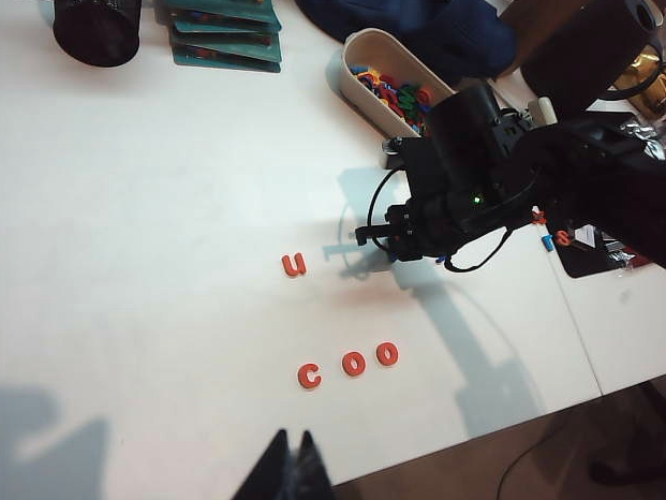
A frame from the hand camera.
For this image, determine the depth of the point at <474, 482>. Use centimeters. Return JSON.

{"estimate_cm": 129.3}

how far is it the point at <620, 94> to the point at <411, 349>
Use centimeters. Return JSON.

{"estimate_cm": 64.4}

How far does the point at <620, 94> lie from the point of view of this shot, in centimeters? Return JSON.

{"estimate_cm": 85.2}

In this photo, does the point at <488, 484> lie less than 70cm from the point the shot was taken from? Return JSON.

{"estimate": false}

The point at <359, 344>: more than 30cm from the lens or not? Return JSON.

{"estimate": true}

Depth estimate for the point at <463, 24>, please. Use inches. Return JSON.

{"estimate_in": 25.7}

